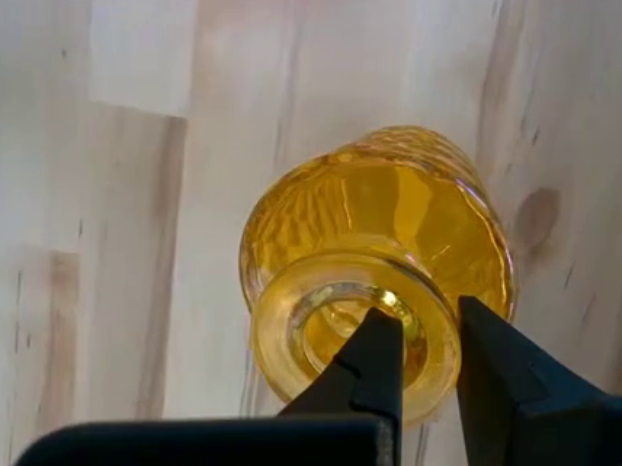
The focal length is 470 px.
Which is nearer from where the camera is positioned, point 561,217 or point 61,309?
point 561,217

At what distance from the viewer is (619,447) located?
36mm

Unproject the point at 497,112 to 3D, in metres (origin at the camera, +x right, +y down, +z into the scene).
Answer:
(0.077, -0.050, 0.187)

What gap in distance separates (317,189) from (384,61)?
101 millimetres

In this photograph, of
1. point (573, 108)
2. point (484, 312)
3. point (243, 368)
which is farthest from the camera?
point (243, 368)

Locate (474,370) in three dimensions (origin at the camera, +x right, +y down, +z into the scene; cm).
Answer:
(2.7, 2.3, 7.6)

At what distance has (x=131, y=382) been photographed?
23.9 centimetres

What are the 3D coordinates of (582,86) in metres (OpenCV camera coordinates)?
(0.110, -0.060, 0.179)

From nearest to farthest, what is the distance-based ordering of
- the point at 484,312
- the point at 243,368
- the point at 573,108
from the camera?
the point at 484,312 → the point at 573,108 → the point at 243,368

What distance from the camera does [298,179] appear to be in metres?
0.12

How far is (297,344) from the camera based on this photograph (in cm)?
10.5

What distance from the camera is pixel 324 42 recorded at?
19.6cm

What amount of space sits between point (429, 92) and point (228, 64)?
0.08m

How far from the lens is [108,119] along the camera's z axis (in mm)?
219

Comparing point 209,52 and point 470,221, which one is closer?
point 470,221

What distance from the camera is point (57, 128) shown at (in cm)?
22.4

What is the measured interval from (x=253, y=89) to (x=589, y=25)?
13.9cm

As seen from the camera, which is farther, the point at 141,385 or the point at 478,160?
the point at 141,385

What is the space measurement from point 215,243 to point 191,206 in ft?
0.06

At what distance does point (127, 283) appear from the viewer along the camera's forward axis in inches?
9.07

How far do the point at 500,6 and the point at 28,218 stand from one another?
0.23 meters

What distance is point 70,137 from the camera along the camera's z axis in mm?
223

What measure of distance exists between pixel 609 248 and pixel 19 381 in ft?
0.93
